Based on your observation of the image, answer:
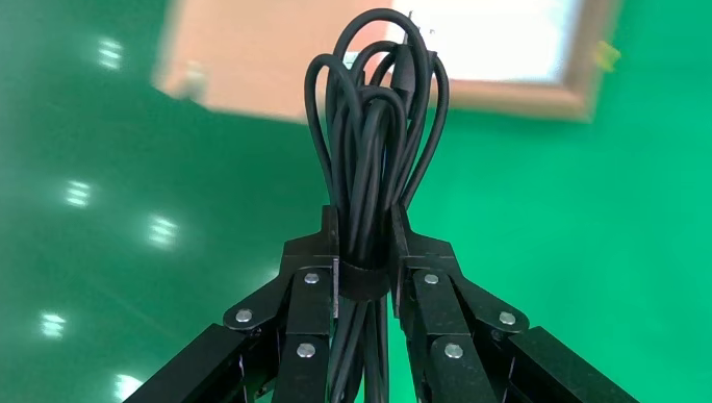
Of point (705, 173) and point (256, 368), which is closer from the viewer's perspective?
point (256, 368)

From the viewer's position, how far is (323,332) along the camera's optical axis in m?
0.100

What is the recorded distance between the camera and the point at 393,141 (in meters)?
0.154

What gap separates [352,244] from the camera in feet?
0.508

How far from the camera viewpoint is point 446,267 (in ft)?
0.424

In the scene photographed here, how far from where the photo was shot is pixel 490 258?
322mm

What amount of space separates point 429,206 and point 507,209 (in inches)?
2.19

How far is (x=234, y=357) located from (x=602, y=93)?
0.286 meters

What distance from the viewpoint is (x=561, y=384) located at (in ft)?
0.294

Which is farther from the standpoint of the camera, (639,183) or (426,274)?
(639,183)

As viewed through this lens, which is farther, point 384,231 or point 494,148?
point 494,148

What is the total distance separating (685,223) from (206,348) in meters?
0.289

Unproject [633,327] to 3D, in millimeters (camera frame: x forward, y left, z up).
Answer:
(284, -172, -78)

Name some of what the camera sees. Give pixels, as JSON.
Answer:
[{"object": "box", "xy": [511, 31]}, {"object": "data cable", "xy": [372, 114]}]

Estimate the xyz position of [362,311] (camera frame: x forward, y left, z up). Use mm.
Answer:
(156, -2, -38)

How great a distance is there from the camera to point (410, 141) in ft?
0.520

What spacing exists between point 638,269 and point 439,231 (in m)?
0.127

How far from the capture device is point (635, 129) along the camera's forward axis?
0.285 meters
